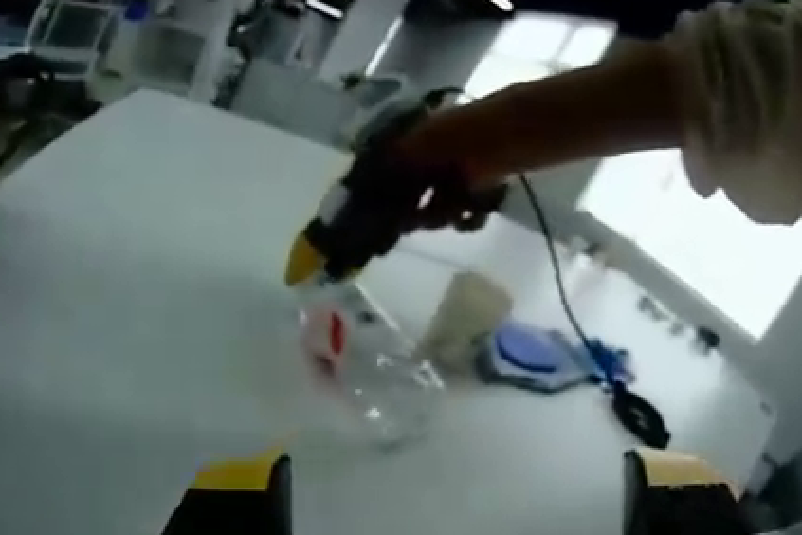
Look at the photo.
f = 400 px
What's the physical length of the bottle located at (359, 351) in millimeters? 133 mm.
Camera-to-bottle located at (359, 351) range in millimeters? 277 mm.
